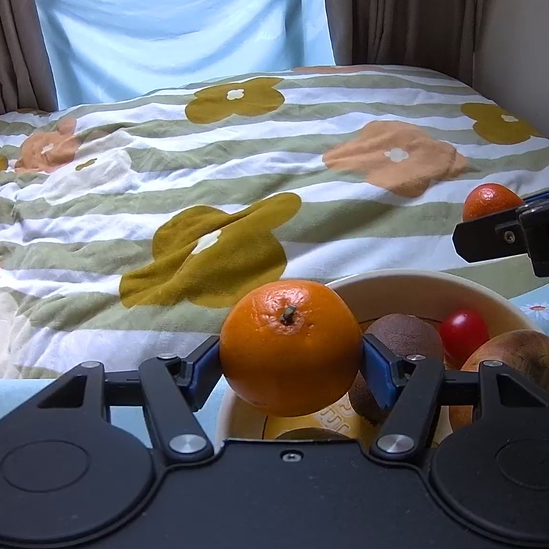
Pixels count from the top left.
- If the robot picked up the mandarin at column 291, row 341 and set it down at the brown kiwi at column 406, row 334, would the object move farther from the camera or closer to the camera?
(a) farther (b) closer
- (a) farther
- Please say whether the mandarin is too wide for gripper fingers that open to 0.99 in.
(a) Yes (b) No
- (a) Yes
- Relative to the brown kiwi, is the mandarin on the left or the right in the image?
(a) right (b) left
- (b) left
